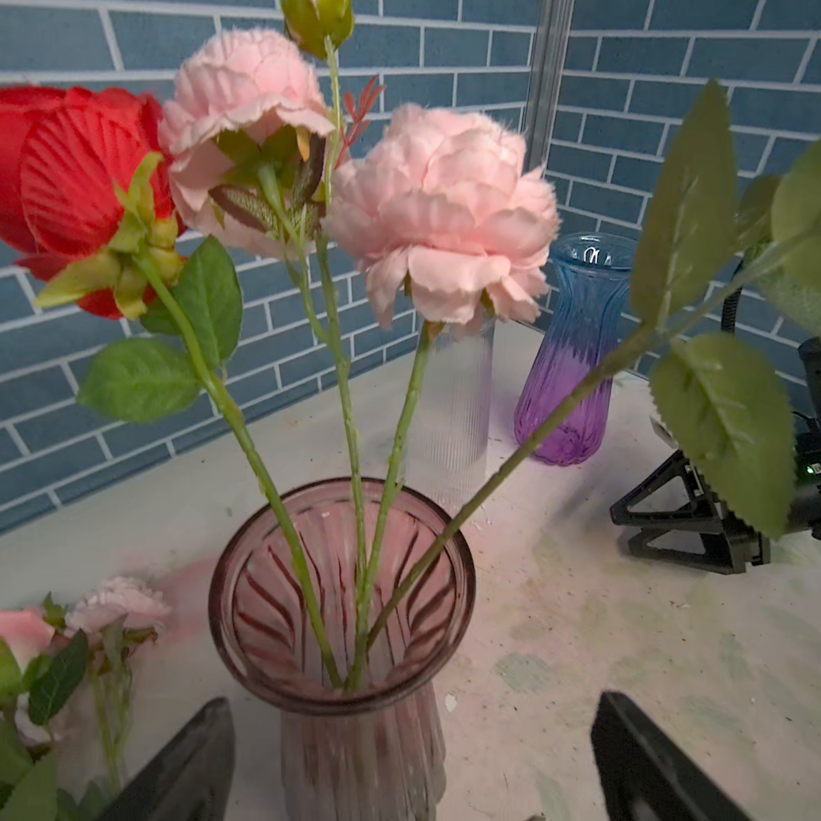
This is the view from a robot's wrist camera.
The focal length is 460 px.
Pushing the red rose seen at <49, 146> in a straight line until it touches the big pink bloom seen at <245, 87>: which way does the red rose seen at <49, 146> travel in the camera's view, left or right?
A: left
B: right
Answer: B
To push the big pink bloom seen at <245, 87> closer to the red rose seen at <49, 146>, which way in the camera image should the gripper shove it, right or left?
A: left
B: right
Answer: A
